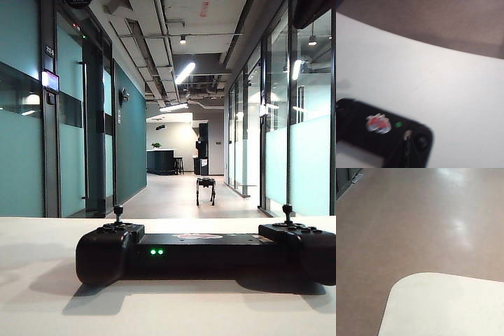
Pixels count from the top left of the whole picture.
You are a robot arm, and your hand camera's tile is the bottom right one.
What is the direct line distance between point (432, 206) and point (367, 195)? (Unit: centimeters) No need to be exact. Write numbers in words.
forty-seven centimetres
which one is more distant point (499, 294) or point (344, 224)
point (344, 224)
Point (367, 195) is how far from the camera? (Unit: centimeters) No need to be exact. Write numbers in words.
two hundred forty centimetres
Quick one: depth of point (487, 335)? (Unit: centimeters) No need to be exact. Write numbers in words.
thirty-two centimetres
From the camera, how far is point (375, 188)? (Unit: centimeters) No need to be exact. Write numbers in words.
two hundred fifty-three centimetres
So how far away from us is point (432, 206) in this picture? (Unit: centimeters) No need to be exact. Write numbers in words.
two hundred twenty-nine centimetres
